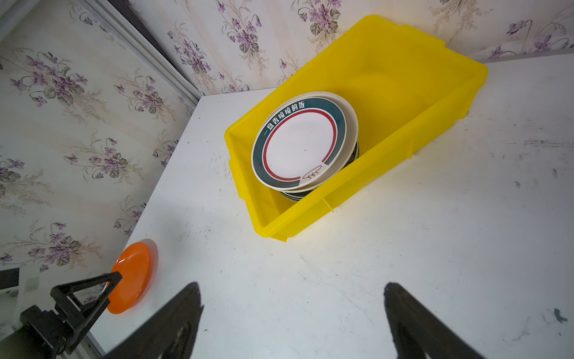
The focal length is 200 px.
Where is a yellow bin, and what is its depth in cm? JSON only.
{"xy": [404, 62], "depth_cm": 36.1}
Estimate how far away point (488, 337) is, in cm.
22.7
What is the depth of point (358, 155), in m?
0.38
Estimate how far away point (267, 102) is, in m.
0.41
